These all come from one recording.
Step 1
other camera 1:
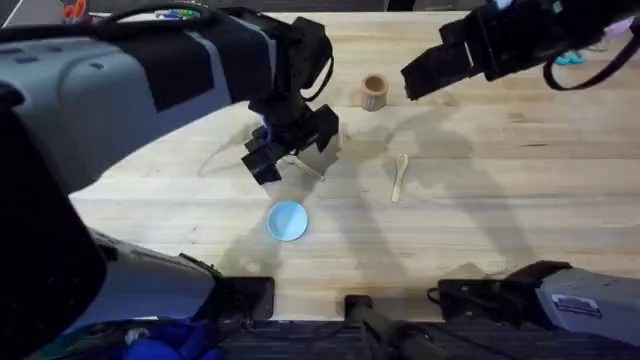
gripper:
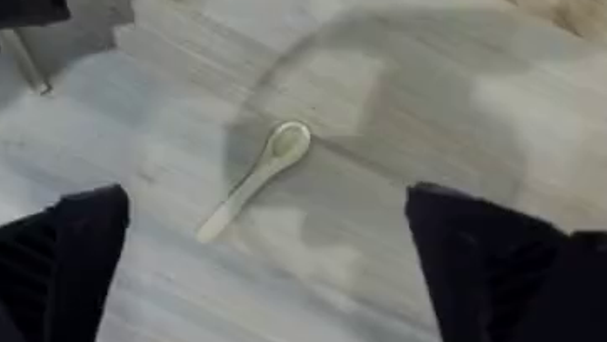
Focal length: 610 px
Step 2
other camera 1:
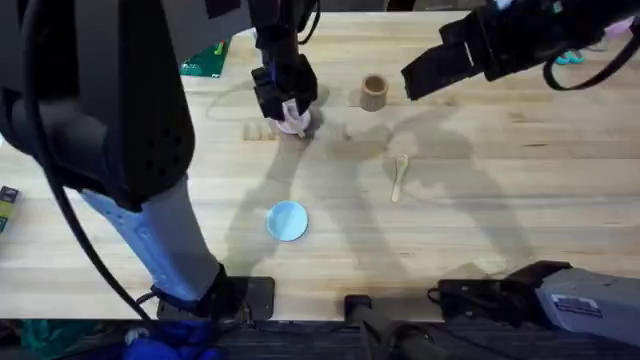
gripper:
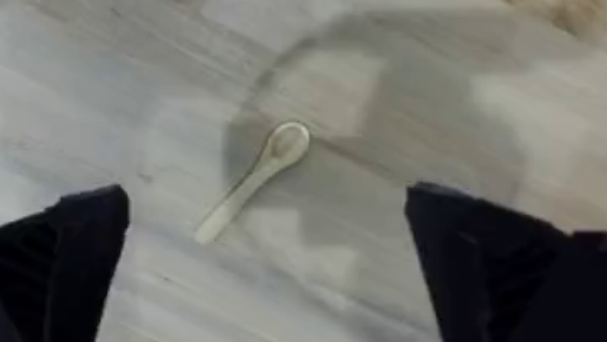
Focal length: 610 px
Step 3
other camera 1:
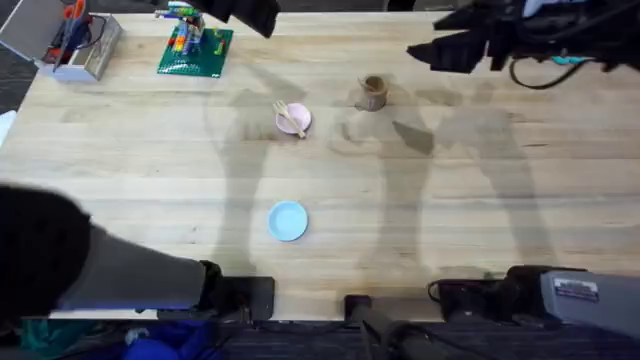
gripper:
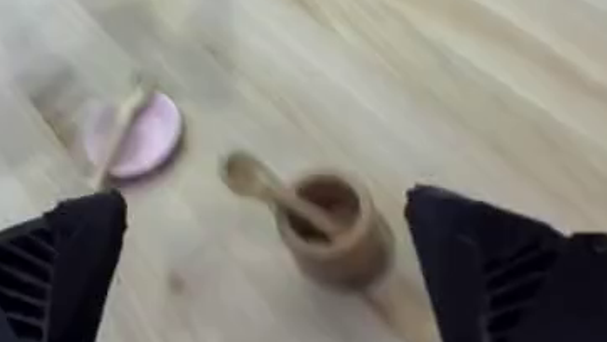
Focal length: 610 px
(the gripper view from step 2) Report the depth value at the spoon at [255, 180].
42.6 centimeters or so.

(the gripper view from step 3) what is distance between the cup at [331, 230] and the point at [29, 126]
About 29.4 centimeters.

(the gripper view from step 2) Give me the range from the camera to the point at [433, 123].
Maybe 41.6 centimeters.

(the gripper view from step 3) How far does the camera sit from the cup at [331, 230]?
Maybe 38.0 centimeters.

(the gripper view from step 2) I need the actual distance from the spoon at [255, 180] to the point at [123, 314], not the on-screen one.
Somewhere around 14.4 centimeters.

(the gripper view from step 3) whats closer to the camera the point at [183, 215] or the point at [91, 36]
The point at [183, 215] is nearer the lens.

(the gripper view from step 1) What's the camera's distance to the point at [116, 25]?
That's 40.7 centimeters.

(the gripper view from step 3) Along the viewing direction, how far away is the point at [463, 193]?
Close to 41.2 centimeters.

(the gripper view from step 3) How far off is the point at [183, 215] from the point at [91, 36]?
Just about 21.9 centimeters.

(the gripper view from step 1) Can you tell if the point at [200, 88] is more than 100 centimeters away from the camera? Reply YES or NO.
NO.

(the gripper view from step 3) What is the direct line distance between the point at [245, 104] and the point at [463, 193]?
Best guess: 17.8 centimeters.

